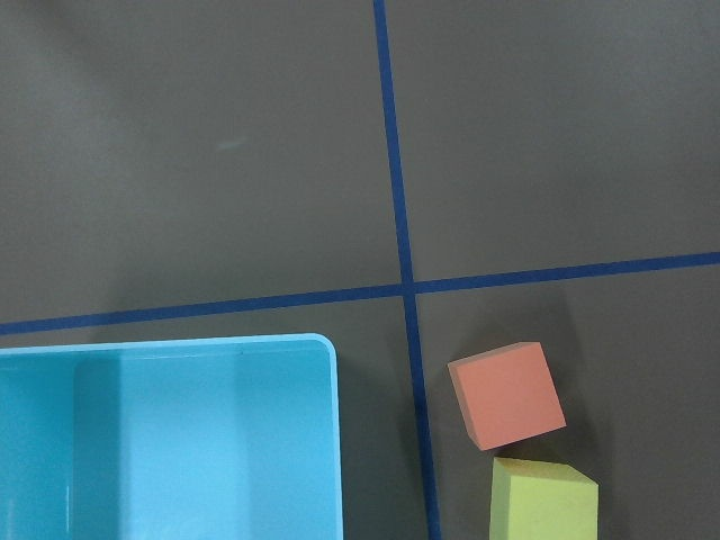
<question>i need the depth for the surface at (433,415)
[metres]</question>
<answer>roughly 0.436 metres</answer>
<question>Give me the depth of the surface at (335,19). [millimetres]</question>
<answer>roughly 478 millimetres</answer>
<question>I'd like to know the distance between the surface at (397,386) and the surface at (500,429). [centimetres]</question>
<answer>roughly 9.5 centimetres</answer>
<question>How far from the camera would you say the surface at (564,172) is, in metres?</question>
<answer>roughly 0.454 metres</answer>
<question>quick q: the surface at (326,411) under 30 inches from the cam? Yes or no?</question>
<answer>yes</answer>
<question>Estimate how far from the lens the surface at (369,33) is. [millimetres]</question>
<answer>roughly 476 millimetres</answer>
